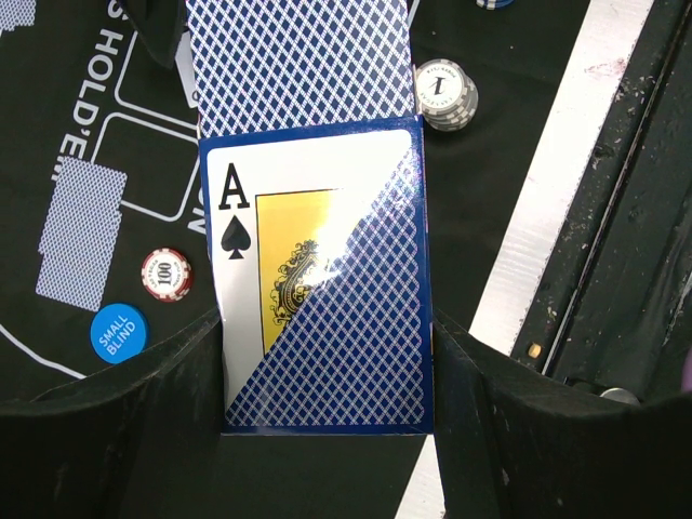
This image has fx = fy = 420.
Is the separation between the point at (x=318, y=332) and the camera under 8.2cm? Reply YES or NO. NO
How far away does the point at (x=85, y=81) sit from the point where this was shot? Answer in a sentence. The camera is 36.1cm from the point at (x=85, y=81).
Estimate the camera's range to the point at (x=173, y=363). Tell me briefly. 9.0cm.
